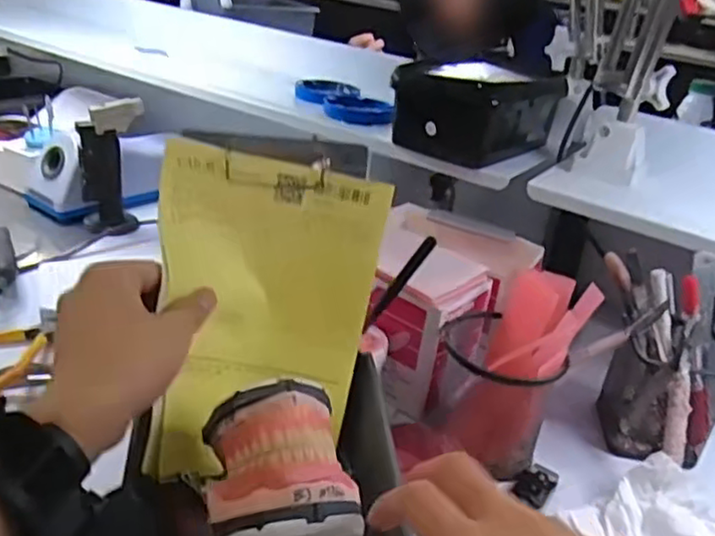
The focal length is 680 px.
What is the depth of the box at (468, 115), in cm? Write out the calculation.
Edges: (391, 84), (555, 113)
Physical span ≈ 17.2 cm
Span in the image = √((555 − 391)² + (113 − 84)²) = 167 px
Distance = focal length × physical span / span in the image = 680 × 17.2 / 167 = 70.0 cm
